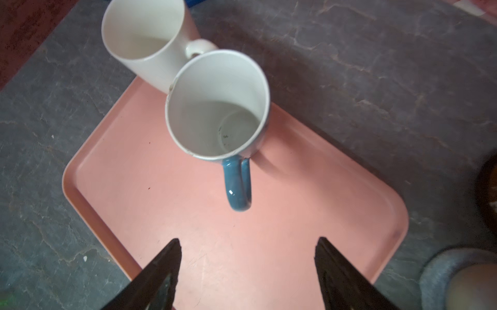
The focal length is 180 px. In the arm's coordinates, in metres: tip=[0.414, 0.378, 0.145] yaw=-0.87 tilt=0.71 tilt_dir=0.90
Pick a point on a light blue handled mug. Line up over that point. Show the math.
Light blue handled mug: pixel (213, 81)
Spot straight below the gripper: (260, 218)
Offset right in the image ≈ -0.035 m
Offset up in the image ≈ 0.125 m
Image right, in the arm's axes = (cos(yaw), sin(yaw)) = (cos(-0.87), sin(-0.87)) = (0.645, -0.764)
Image up, in the arm's axes = (-sin(yaw), cos(yaw)) = (0.764, 0.645)
Move = offset right × image right + offset up × image up = -0.035 × (0.645, -0.764) + 0.125 × (0.764, 0.645) = (0.073, 0.107) m
New position = tip + move = (0.414, 0.378) + (0.073, 0.107) = (0.487, 0.485) m
Distance to move = √(0.073² + 0.107²) = 0.130 m
Lined up to begin with (within 0.02 m)? 0.130 ≥ 0.02, so no
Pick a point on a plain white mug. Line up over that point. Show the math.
Plain white mug: pixel (159, 21)
Spot straight below the gripper: (260, 218)
Offset right in the image ≈ -0.101 m
Offset up in the image ≈ 0.206 m
Image right, in the arm's axes = (cos(yaw), sin(yaw)) = (cos(-0.87), sin(-0.87)) = (0.645, -0.764)
Image up, in the arm's axes = (-sin(yaw), cos(yaw)) = (0.764, 0.645)
Move = offset right × image right + offset up × image up = -0.101 × (0.645, -0.764) + 0.206 × (0.764, 0.645) = (0.092, 0.210) m
New position = tip + move = (0.414, 0.378) + (0.092, 0.210) = (0.506, 0.588) m
Distance to move = √(0.092² + 0.210²) = 0.229 m
Lined up to begin with (within 0.02 m)? 0.229 ≥ 0.02, so no
